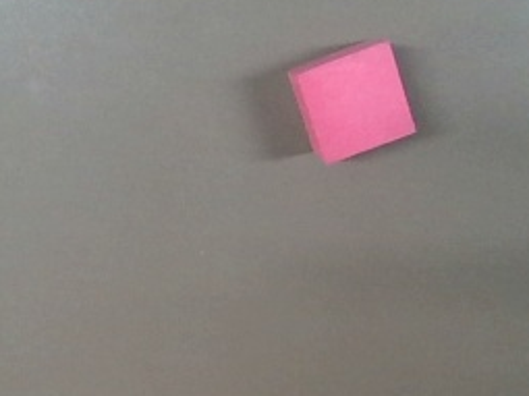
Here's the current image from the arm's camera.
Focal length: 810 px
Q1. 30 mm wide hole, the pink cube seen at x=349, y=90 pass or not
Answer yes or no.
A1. No

